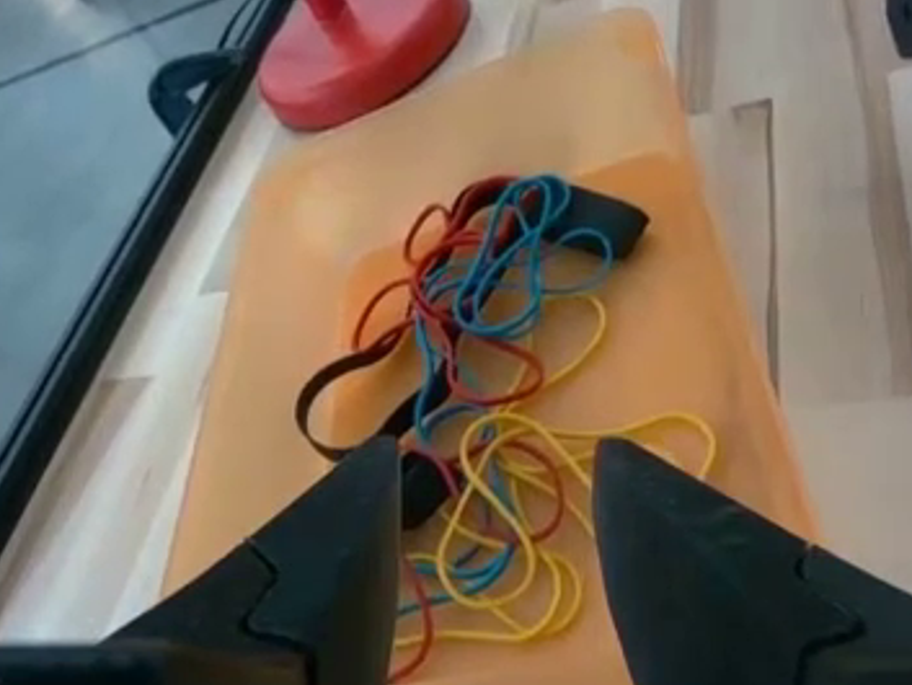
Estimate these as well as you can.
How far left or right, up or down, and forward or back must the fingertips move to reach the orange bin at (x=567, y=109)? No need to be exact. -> right 5 cm, up 2 cm, forward 29 cm
